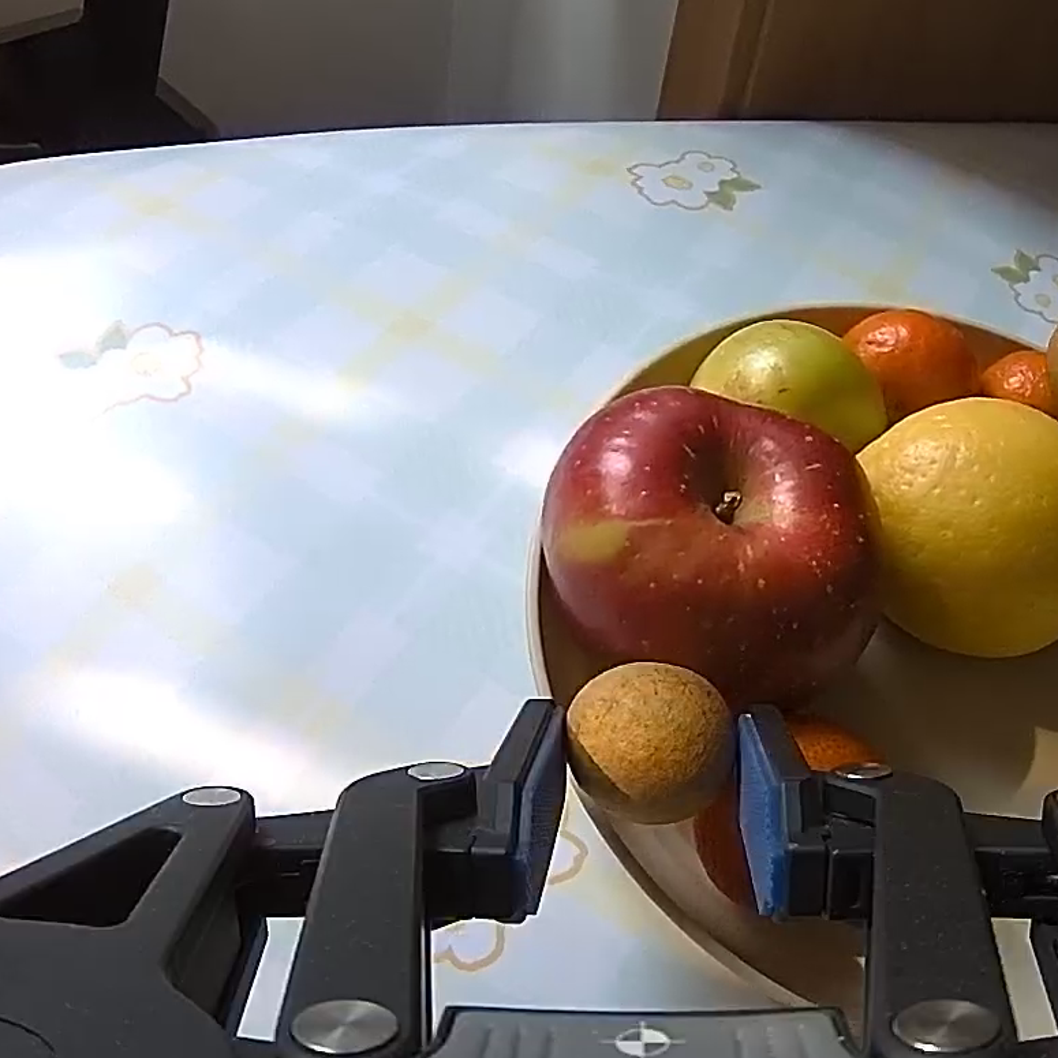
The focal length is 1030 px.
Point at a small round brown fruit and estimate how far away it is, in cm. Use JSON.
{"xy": [647, 743], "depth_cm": 14.6}
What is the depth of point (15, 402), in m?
0.25
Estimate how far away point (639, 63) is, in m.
0.53
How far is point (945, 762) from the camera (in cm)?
21.7
